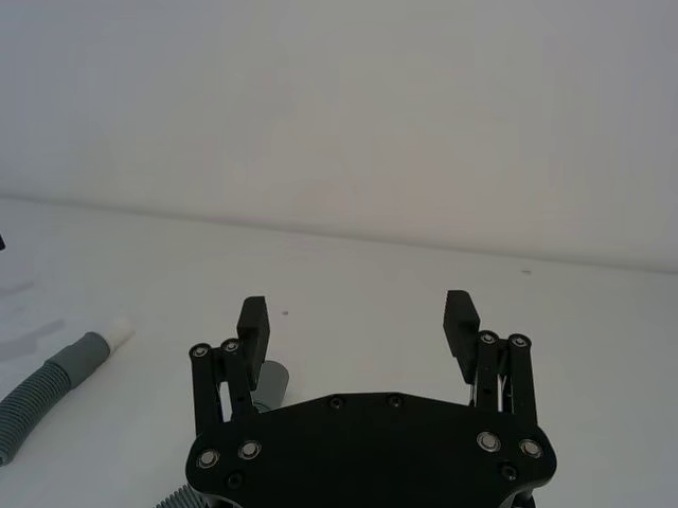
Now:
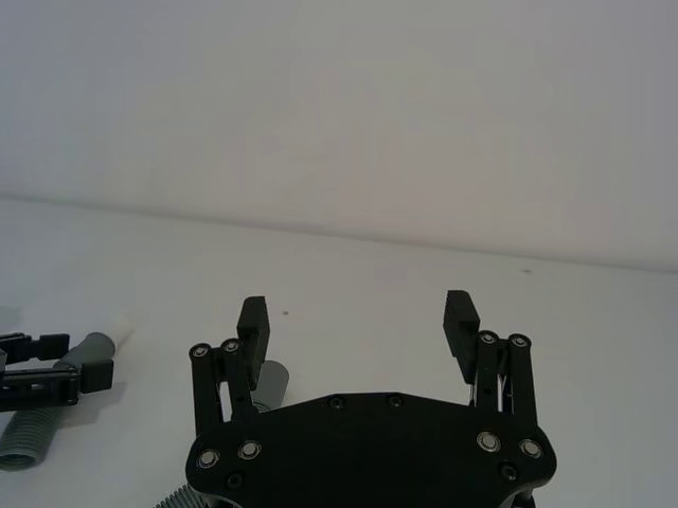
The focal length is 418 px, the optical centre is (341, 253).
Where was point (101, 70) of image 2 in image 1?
[100, 69]
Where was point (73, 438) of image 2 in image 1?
[72, 438]
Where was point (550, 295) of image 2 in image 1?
[549, 295]
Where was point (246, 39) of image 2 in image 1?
[246, 39]
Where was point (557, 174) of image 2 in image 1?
[556, 174]
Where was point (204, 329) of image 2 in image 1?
[206, 329]
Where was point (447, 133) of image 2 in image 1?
[447, 134]
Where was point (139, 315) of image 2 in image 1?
[138, 315]
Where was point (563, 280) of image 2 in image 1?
[561, 281]
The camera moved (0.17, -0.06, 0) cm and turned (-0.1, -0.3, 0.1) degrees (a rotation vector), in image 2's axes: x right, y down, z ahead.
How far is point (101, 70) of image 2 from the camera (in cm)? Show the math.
In image 1: (100, 69)
Lens distortion: small
Without the rotation = (100, 69) rotated by (0.1, 0.3, -0.1) degrees = (102, 69)
Parallax in x = 102 - 101 = 1 px, too small to triangulate
Depth ≈ 44.4 cm
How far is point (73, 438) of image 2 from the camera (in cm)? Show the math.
In image 1: (72, 438)
Lens distortion: small
Without the rotation = (72, 438) rotated by (0.1, 0.3, -0.1) degrees = (76, 437)
Parallax in x = 76 - 73 = 3 px, too small to triangulate
Depth ≈ 27.8 cm
